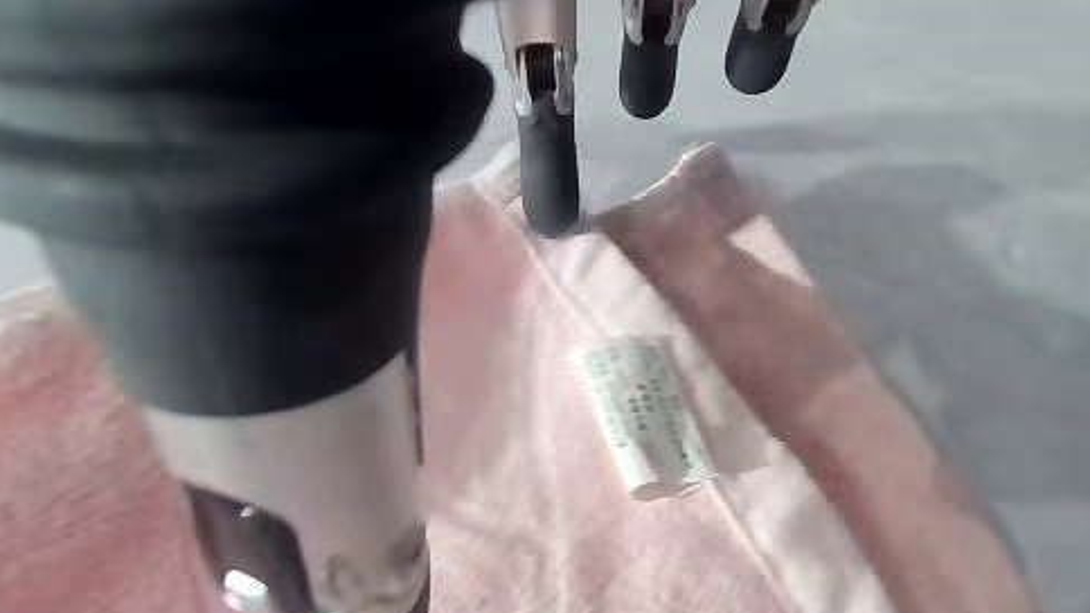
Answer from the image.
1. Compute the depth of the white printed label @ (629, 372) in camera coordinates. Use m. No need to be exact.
0.18 meters
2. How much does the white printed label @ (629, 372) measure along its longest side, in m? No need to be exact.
0.04 meters
